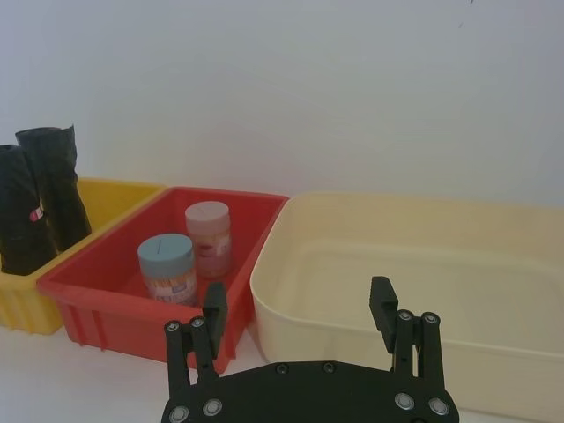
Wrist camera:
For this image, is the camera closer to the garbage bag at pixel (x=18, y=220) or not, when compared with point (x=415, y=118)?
yep

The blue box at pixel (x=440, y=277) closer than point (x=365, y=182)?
This image doesn't seem to have a blue box in it.

